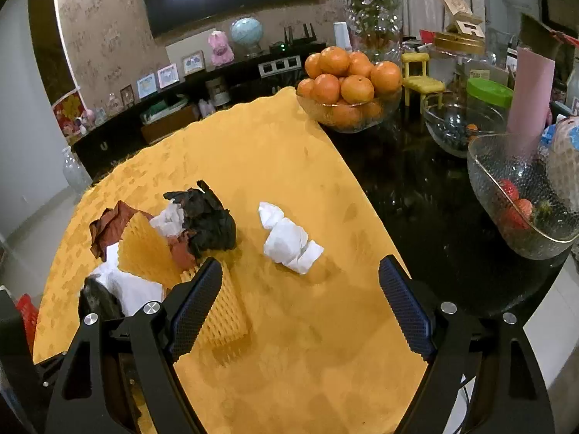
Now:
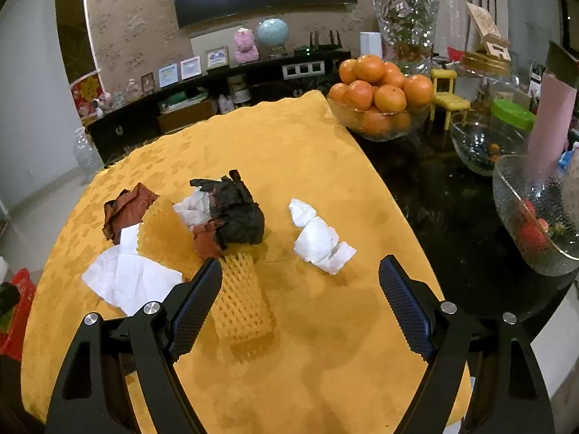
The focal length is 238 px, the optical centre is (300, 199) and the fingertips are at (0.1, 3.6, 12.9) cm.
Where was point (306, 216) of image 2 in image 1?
[274, 219]
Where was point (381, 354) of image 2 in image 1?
[356, 351]
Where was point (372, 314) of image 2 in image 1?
[346, 311]
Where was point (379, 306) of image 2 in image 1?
[353, 303]
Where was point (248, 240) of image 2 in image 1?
[221, 247]
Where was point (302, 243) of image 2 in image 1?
[270, 246]
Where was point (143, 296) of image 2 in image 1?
[131, 308]
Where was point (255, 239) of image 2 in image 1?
[228, 245]
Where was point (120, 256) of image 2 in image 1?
[108, 272]
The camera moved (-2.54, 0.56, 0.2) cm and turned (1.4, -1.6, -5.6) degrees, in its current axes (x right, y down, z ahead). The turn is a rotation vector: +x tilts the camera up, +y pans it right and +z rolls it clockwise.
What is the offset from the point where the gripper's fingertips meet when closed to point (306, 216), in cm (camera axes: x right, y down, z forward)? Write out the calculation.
In image 1: (274, 219)
Lens distortion: small
Corrected for the turn = (274, 219) rotated by (-1.4, 1.6, 5.6) degrees = (279, 222)
Disparity in x = 279 − 306 = -27 px
Pixels from centre = 279 − 300 = -21 px
Depth = (focal length × move right − pixels from centre × move ahead) ÷ disparity = (238 × (-2.54) − (-21) × 0.2) ÷ (-27) = (-604.52 − (-4.2)) ÷ (-27) = -600.32 ÷ (-27) = 22.2 cm
Right of the camera = (x − centre x) × depth ÷ focal length = (306 − 300) × 22.2 ÷ 238 = 0.6 cm
Down from the camera = (y − centre y) × depth ÷ focal length = (216 − 199) × 22.2 ÷ 238 = 1.6 cm
Offset = (right, down, depth) − fingertips = (0.6, 1.6, 22.2) − (0.1, 3.6, 12.9) = (0.5, -2.0, 9.3) cm
Between the fingers? no
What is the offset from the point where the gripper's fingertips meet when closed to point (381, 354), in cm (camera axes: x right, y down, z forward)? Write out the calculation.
In image 1: (356, 351)
Lens distortion: too large to triangulate
Depth by eye ≈ 13.7 cm
Right of the camera ≈ 5.8 cm
Down from the camera ≈ 11.2 cm
Offset = (right, down, depth) − fingertips = (5.8, 11.2, 13.7) − (0.1, 3.6, 12.9) = (5.7, 7.6, 0.8) cm
Between the fingers? no
